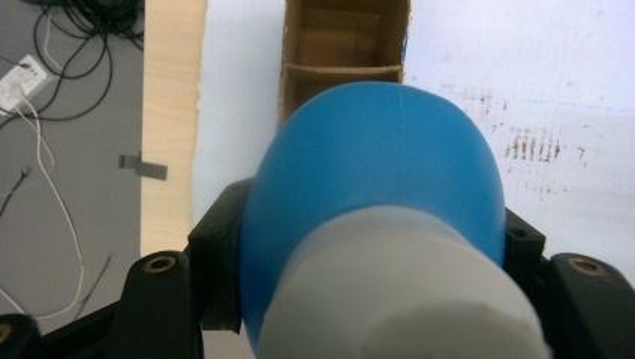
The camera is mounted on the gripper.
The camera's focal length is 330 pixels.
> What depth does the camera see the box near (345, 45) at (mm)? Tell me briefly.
Somewhere near 416 mm.
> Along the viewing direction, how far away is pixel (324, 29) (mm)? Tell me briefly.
414 mm or so.
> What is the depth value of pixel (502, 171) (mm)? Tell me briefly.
Roughly 441 mm from the viewpoint.
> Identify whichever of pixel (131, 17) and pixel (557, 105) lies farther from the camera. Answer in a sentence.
The farther one is pixel (131, 17).
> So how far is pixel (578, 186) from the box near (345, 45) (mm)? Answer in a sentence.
I'd say 372 mm.
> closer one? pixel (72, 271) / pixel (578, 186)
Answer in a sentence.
The closer one is pixel (578, 186).
